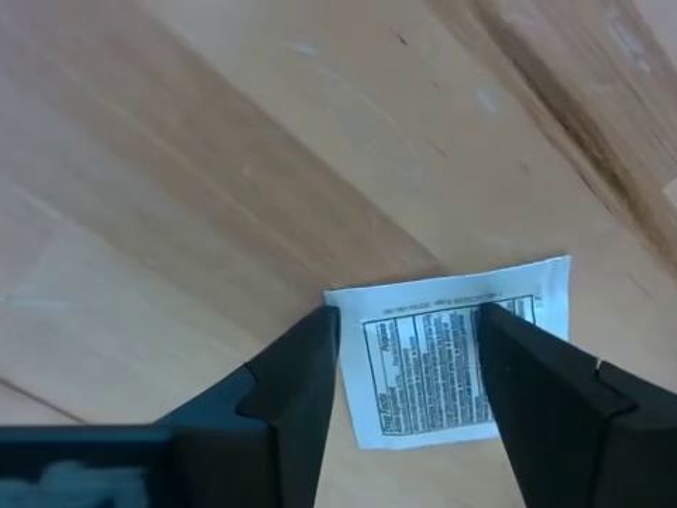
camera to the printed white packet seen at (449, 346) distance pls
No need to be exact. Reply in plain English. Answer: That's 10 cm.
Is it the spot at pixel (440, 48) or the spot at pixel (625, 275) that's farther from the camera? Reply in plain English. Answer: The spot at pixel (625, 275) lies farther out.
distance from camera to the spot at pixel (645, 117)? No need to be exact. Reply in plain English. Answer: Estimated at 8 cm.
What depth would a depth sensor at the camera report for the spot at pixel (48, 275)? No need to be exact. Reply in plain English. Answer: 9 cm.
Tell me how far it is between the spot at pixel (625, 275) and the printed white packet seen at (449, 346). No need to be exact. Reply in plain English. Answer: Best guess: 4 cm.
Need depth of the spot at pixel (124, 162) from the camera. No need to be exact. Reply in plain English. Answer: About 8 cm.
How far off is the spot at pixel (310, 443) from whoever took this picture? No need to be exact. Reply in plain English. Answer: That's 8 cm.
